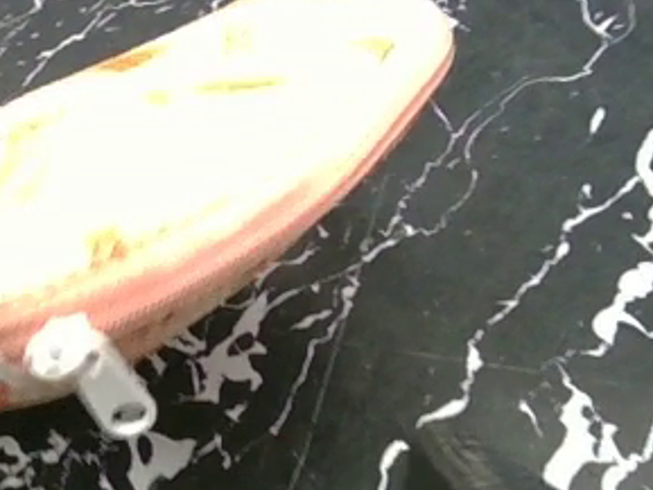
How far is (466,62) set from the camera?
34.6 cm

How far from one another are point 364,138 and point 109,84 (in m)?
0.039

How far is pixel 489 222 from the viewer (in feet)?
1.007

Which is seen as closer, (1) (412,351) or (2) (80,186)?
(2) (80,186)

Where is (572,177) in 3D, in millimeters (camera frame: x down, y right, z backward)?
(-20, 74, -312)

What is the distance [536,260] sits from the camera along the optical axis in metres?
0.297

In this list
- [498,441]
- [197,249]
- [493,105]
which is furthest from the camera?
[493,105]

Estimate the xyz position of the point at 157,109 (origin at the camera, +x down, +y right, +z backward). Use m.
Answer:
(-0.019, -0.025, -0.142)

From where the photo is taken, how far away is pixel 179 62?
155 mm

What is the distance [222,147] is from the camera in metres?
0.139

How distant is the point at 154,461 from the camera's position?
27.7 cm

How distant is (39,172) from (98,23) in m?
0.273

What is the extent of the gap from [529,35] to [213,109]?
8.92 inches

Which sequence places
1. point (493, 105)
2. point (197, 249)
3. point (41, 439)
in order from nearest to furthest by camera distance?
point (197, 249), point (41, 439), point (493, 105)

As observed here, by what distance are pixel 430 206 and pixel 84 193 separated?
193 millimetres

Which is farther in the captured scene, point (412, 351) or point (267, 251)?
point (412, 351)

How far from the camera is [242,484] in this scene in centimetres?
26.9

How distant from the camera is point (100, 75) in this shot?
15.2 cm

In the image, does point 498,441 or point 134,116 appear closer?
point 134,116

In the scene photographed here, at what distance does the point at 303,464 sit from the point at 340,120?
0.479 feet

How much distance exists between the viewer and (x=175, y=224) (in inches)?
5.15

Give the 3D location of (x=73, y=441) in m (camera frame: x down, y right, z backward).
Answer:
(0.059, -0.076, -0.285)

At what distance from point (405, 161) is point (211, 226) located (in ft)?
0.653
